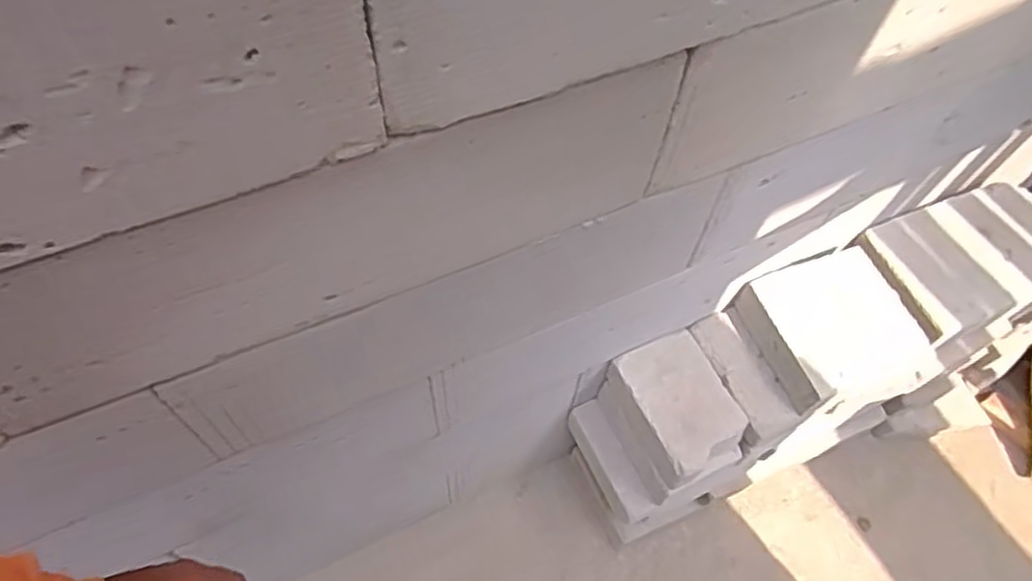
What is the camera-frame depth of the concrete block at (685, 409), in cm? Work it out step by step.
Opposite edges: (623, 354), (702, 474)
True span across the view ≈ 21.5 cm
Span in the image = √((702 - 623)² + (474 - 354)²) = 144 px
Focal length ≈ 710 px
Distance from the camera = focal length · true span / span in the image = 710 · 21.5 / 144 = 106.0 cm
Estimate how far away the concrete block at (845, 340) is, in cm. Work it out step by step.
Opposite edges: (802, 263), (883, 391)
True span across the view ≈ 22.9 cm
Span in the image = √((883 - 802)² + (391 - 263)²) = 151 px
Distance from the camera = focal length · true span / span in the image = 710 · 22.9 / 151 = 107.7 cm
